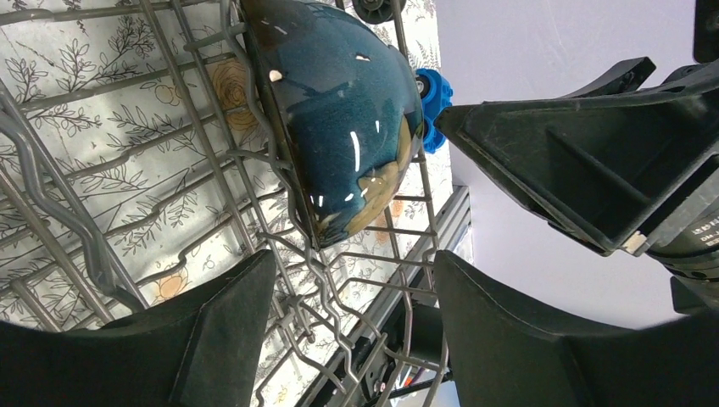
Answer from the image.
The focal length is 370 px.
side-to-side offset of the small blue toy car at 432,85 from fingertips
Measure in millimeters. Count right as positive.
84
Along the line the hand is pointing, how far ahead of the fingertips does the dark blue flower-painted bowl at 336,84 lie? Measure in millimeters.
39
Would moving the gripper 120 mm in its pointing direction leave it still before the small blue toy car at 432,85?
Yep.
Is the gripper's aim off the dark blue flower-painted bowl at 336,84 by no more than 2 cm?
Nope.
